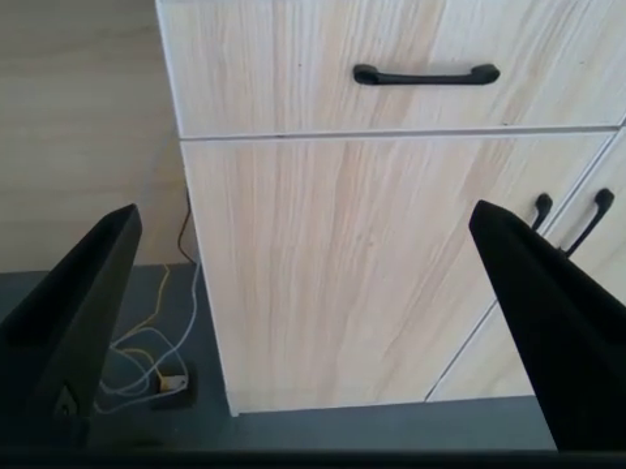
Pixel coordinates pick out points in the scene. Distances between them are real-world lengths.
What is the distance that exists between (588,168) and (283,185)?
1.194ft

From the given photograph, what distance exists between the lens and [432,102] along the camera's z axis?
0.398 metres

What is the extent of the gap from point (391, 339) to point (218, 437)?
551 mm

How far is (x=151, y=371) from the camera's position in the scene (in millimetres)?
1134

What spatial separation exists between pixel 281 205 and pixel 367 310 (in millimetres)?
311

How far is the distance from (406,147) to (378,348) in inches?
19.99

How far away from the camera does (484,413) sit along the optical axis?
1144mm

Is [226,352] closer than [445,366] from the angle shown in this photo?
Yes

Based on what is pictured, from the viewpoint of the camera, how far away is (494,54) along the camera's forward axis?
372 mm

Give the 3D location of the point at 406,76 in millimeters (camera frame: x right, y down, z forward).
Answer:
(76, -131, 358)

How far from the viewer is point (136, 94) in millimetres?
894

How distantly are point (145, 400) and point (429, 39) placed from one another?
1100 millimetres

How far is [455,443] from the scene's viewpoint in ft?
3.561

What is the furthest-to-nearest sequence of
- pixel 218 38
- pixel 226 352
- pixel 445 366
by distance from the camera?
pixel 445 366 → pixel 226 352 → pixel 218 38

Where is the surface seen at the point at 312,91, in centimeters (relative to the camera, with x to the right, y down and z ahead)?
(-0.2, -12.2, 36.3)

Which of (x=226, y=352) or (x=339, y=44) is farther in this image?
(x=226, y=352)

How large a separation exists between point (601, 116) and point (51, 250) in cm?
132.9

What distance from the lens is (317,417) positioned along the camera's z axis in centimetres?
110.1

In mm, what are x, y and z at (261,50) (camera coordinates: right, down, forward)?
(-40, -142, 324)

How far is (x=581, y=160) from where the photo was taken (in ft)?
1.678

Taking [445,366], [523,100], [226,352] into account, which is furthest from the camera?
[445,366]

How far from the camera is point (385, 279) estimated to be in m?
0.635
